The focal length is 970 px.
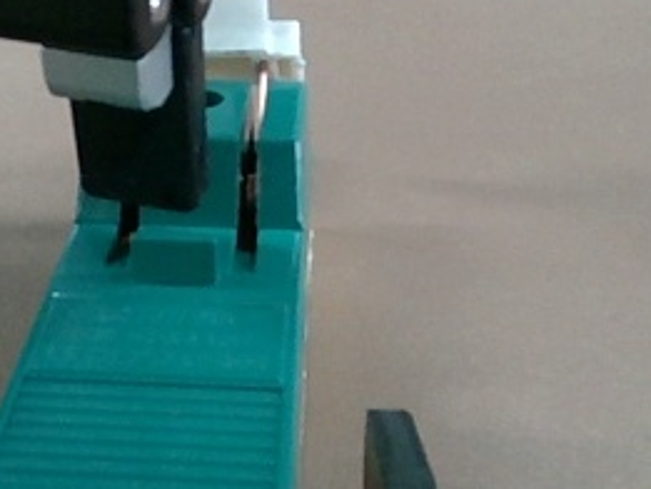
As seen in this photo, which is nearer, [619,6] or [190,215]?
[190,215]

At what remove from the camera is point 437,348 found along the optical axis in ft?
0.667

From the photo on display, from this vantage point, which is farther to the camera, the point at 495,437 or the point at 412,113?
the point at 412,113

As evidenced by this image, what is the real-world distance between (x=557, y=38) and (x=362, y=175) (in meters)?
0.134

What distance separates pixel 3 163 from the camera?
0.263 meters

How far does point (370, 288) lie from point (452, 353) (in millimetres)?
27

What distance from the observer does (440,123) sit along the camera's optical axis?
29.5 cm

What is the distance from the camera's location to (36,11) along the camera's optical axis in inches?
5.01

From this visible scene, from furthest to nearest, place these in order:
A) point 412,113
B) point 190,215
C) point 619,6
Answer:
point 619,6, point 412,113, point 190,215

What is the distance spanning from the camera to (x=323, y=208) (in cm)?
25.0

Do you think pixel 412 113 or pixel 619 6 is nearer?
pixel 412 113

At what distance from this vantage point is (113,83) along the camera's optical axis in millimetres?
136

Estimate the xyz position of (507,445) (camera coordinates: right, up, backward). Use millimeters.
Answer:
(32, -36, -181)

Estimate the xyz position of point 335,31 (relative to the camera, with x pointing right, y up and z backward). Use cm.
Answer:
(0.4, 8.0, -35.8)

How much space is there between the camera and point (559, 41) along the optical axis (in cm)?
35.6

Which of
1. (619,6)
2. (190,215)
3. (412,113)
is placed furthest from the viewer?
(619,6)

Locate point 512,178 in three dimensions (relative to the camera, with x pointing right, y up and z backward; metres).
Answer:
(0.051, 0.019, -0.266)

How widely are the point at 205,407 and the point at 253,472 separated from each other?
0.014 meters

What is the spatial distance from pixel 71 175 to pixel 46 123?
0.035 meters

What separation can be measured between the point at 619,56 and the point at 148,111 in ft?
0.785

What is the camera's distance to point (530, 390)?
0.634ft

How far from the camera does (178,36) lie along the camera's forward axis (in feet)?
0.463
